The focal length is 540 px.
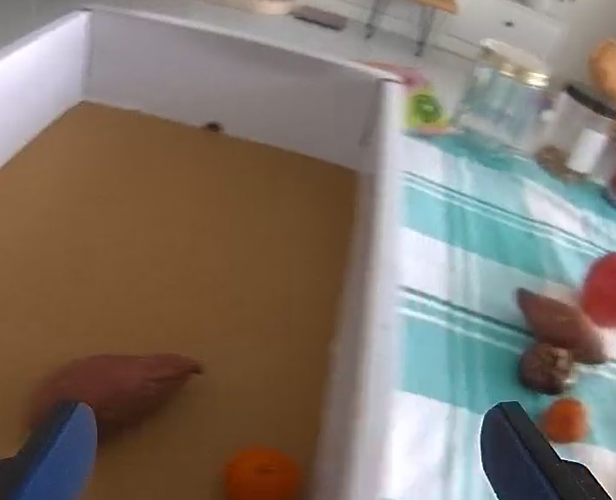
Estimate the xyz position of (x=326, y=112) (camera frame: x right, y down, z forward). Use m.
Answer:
(0.017, -0.123, 0.468)

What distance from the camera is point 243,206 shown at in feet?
1.375

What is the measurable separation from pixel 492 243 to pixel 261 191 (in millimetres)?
217

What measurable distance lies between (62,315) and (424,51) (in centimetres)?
265.2

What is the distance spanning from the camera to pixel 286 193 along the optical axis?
44.4 centimetres

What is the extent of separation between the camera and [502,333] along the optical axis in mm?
389

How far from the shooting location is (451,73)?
243.4cm

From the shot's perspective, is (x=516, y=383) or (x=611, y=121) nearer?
(x=516, y=383)

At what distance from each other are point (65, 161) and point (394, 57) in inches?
88.57

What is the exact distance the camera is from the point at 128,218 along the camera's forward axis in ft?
1.236

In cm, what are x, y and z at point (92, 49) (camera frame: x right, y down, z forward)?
(-20.4, -19.4, 45.9)

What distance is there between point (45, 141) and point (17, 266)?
15.6 cm

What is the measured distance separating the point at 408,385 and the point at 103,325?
192mm

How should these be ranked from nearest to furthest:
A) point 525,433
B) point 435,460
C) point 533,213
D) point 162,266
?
point 525,433 → point 435,460 → point 162,266 → point 533,213

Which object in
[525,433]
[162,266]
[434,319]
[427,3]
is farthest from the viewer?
[427,3]

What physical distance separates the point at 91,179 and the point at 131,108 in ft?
0.406

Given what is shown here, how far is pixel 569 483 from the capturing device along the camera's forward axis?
0.076 meters

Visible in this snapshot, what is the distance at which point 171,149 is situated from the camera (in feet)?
1.496

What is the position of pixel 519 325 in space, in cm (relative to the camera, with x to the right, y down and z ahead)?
(16.8, 5.9, 40.0)

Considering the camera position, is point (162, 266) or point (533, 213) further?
point (533, 213)

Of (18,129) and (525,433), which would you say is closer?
(525,433)

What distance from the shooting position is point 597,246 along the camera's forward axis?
53.0 centimetres

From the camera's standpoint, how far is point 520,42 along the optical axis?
101.91 inches
